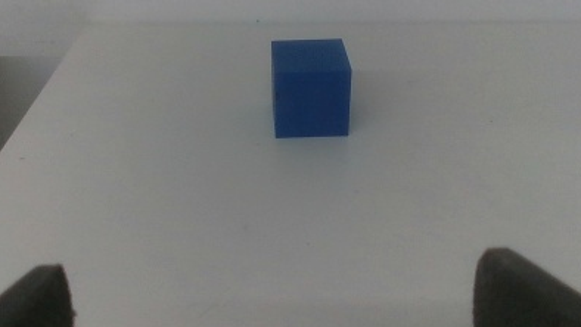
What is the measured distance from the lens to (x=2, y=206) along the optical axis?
398mm

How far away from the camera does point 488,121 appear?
18.70 inches

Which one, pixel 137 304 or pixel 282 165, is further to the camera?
pixel 282 165

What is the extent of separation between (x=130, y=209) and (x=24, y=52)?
0.342 meters

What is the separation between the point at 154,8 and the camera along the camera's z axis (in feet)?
2.054

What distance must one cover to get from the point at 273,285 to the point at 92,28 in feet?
1.308

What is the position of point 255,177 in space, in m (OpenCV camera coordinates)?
(-0.022, 0.009, 0.422)

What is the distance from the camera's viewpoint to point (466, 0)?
0.610m

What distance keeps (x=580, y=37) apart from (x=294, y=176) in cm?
32.6

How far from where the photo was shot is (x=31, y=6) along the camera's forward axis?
2.065 ft

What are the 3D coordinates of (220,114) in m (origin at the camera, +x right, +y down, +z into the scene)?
(-0.052, -0.037, 0.490)

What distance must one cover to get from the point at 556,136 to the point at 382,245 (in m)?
0.169

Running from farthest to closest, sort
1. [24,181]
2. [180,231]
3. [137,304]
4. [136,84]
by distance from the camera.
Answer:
[136,84] → [24,181] → [180,231] → [137,304]

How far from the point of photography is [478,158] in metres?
0.435

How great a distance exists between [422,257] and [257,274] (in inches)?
3.45

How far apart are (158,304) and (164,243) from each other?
0.046 metres

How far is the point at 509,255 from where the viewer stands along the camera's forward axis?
0.113 meters

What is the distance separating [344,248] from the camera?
364 millimetres

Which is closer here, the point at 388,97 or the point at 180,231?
the point at 180,231

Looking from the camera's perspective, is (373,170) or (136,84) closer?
(373,170)

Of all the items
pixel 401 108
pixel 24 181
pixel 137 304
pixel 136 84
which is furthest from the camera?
pixel 136 84

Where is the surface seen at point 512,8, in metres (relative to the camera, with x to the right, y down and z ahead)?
(0.201, -0.141, 0.611)

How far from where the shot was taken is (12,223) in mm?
384
